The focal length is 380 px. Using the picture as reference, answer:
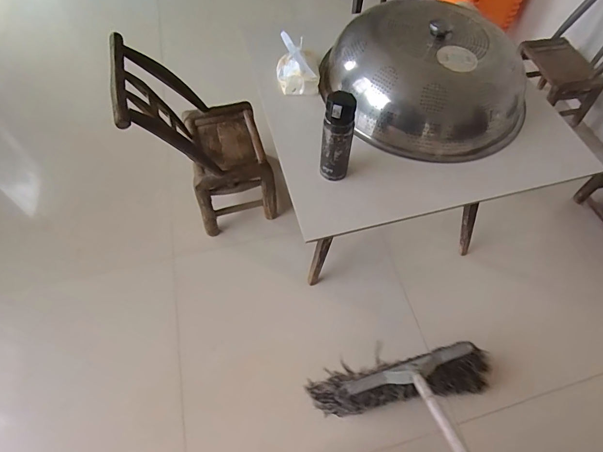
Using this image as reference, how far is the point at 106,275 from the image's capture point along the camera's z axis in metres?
1.61

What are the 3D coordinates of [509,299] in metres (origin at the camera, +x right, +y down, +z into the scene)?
(0.868, 0.306, 1.499)

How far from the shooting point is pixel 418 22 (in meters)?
1.01

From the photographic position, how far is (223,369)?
1.37m

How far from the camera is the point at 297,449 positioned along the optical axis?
3.946 feet

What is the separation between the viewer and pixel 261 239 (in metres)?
1.61

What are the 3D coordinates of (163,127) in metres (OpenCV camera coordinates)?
(-0.427, -0.309, 1.252)

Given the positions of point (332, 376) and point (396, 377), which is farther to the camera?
point (332, 376)

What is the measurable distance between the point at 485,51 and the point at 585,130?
147.0 centimetres

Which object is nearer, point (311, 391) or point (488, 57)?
point (488, 57)

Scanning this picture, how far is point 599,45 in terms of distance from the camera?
180.3cm

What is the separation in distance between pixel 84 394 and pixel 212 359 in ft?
1.51

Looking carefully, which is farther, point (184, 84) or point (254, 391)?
point (184, 84)

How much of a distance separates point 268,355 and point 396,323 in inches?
18.59

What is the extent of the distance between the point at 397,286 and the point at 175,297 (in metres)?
0.85

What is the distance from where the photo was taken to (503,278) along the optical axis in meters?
1.49

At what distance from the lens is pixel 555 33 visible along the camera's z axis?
187.8 cm

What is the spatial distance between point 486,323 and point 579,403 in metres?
0.46

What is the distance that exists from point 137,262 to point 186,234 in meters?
0.23

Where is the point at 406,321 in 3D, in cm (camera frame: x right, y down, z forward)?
(37.8, 34.1, 132.9)

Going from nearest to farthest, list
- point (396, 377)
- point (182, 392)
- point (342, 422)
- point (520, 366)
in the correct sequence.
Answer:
point (396, 377) < point (342, 422) < point (182, 392) < point (520, 366)

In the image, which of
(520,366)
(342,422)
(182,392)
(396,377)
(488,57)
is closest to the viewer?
(488,57)

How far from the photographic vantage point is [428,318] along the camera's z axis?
1.52 metres
